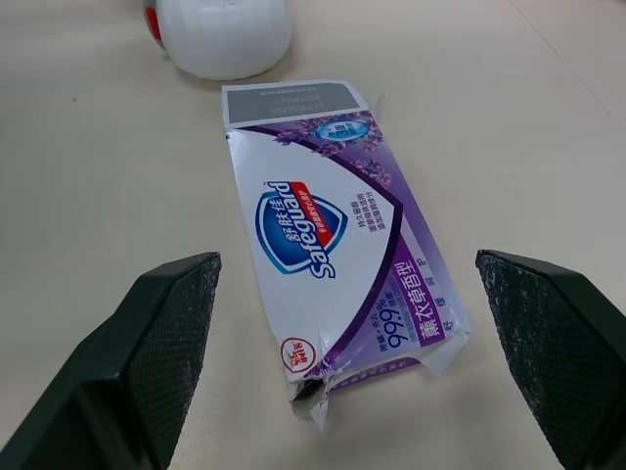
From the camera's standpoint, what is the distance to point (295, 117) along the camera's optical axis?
0.568ft

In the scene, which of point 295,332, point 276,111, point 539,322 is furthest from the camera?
point 276,111

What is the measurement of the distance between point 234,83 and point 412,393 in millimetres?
184

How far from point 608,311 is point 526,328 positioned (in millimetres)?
18

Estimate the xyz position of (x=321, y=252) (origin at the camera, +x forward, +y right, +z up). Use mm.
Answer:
(131, 2, -5)

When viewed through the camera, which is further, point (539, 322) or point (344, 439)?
point (344, 439)

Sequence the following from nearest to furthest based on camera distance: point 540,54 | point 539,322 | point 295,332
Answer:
point 539,322 < point 295,332 < point 540,54

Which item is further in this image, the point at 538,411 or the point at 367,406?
the point at 367,406

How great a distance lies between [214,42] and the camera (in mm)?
198

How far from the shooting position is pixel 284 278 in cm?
12.4

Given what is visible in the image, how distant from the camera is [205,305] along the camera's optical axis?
0.305ft

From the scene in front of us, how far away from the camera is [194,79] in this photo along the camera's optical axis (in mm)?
216

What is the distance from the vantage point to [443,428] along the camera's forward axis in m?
0.119

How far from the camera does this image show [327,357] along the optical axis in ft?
0.360

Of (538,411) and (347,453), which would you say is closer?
(538,411)

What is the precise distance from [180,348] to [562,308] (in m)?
0.073

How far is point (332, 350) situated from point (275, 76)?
17.0cm

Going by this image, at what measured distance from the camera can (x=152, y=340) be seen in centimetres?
6.3

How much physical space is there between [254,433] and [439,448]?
0.056 metres

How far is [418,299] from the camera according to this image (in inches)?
4.75

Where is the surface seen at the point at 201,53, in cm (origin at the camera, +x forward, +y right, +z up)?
(20.2, -6.1, 9.7)

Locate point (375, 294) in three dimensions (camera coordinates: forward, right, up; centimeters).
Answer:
(12.2, 1.9, -1.9)

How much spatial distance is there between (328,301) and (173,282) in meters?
0.058
